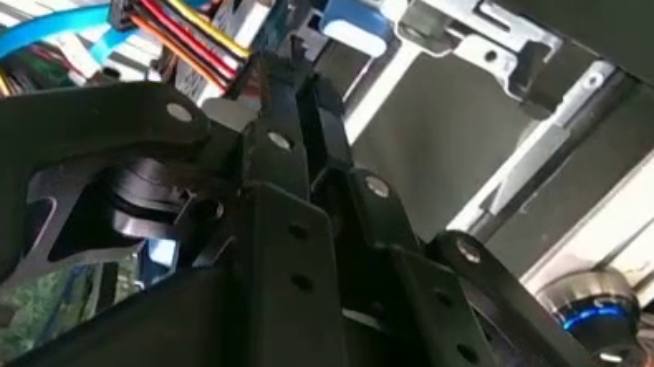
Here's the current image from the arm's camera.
Q: depth from camera for the blue carrier near (340, 23)
Measure in centimeters. Say it as you would aloud.
A: sixteen centimetres
Q: Estimate the blue carrier near (340, 23)'s real width, not how big it looks in the image. Measure in centimeters. Say it as you would aloud.
A: one centimetre
Q: How long would the blue carrier near (340, 23) be if I held it up to a ruler in centimeters? Say it as you would aloud.
A: two centimetres
